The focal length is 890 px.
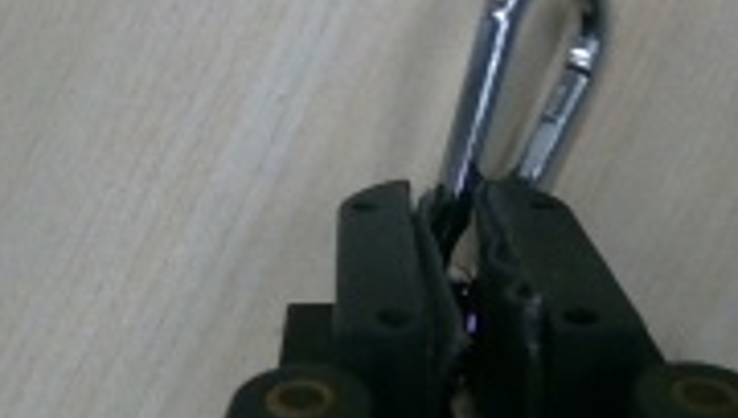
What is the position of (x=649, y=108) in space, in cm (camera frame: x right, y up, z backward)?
(3.6, 1.3, -11.3)

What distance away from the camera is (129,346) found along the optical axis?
0.391ft

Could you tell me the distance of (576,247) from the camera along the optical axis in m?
0.085

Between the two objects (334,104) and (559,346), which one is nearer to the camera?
(559,346)

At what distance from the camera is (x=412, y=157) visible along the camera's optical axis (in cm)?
11.1

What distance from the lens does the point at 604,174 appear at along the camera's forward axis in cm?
11.4

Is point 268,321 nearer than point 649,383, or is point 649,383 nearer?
point 649,383

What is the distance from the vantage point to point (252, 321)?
0.387 feet

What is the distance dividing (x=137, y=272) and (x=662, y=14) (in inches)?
3.00

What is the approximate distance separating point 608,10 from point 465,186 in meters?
0.033

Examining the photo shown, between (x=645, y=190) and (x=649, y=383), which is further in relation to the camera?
(x=645, y=190)

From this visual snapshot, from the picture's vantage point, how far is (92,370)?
0.120 meters

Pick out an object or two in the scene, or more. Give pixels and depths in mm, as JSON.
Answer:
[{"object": "clip", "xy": [530, 79], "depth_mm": 113}]

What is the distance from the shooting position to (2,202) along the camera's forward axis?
4.72 inches

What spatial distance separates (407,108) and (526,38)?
18 mm

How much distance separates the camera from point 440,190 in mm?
102

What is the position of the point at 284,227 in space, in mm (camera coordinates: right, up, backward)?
(-11, -2, -117)

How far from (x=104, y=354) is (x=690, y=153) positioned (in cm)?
8.1
